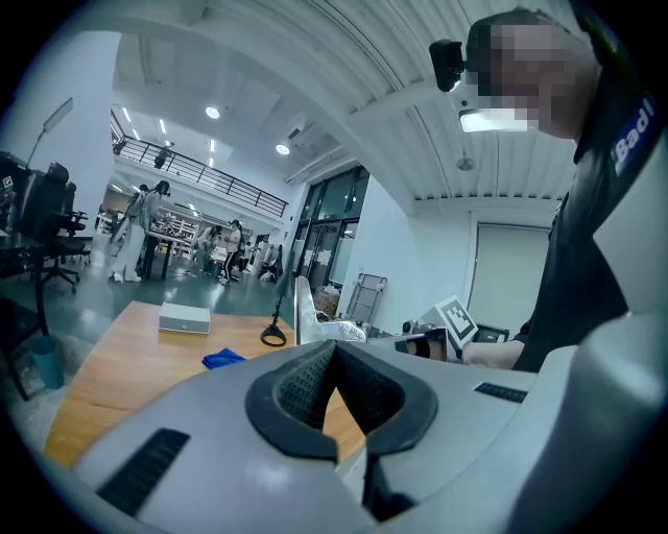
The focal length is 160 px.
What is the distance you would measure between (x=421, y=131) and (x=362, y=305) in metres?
2.712

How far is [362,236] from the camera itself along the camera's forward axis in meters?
3.224

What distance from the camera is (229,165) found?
13.367 ft

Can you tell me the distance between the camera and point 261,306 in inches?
103.73

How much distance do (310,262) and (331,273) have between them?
38.60 inches

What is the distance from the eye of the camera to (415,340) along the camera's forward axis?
6.71 inches

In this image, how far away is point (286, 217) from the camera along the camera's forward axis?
5524 millimetres

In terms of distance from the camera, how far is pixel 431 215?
91.59 inches

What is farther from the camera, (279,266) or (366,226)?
(279,266)

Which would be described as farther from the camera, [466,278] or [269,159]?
[269,159]

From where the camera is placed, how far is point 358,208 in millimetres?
3776

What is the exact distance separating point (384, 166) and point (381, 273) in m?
1.742

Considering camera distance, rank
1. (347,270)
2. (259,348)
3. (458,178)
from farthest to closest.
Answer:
(347,270)
(458,178)
(259,348)

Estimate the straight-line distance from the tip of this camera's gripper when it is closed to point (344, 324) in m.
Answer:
0.050

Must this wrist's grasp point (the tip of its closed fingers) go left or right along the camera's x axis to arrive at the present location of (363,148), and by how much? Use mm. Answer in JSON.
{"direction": "right", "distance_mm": 312}

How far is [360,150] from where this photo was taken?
1527 mm

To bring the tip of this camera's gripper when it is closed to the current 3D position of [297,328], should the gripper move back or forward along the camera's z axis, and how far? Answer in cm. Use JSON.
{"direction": "forward", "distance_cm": 3.8}

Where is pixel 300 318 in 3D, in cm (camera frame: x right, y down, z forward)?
(-3.6, 5.5, 15.6)

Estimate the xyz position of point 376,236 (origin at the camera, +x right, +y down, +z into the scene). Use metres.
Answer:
(0.816, -0.577, 3.003)

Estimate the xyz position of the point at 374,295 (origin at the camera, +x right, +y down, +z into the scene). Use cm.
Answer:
(70.8, 54.2, 274.5)

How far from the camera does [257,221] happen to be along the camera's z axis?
522.7cm

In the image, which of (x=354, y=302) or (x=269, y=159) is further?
(x=269, y=159)

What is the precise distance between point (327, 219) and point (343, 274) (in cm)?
178.8

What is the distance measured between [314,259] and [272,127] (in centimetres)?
395.9

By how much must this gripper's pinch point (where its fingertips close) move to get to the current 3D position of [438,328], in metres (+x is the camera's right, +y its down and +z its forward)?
(0.123, 0.025, 0.059)

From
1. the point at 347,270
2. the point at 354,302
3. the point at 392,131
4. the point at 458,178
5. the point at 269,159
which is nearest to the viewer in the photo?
the point at 392,131

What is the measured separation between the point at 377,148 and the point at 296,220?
13.601 feet
